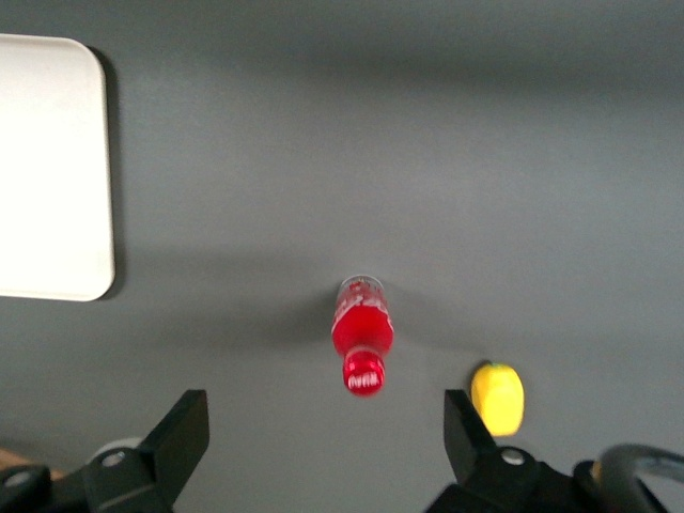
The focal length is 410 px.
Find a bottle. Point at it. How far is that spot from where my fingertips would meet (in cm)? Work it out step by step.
Where the fingertips would meet: at (321, 398), depth ≈ 15.5 cm
Bottle: at (363, 329), depth ≈ 30.8 cm
Ahead = object depth − fingertip depth = 30.8 − 15.5 = 15.3 cm
Right of the fingertips ≈ 2.2 cm
Down from the fingertips ≈ 0.1 cm
Total distance = √(ahead² + right² + down²) = √(15.3² + 2.2² + 0.1²) = 15.5 cm
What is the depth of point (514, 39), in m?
0.393
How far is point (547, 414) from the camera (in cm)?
47.2
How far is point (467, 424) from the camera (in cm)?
11.2
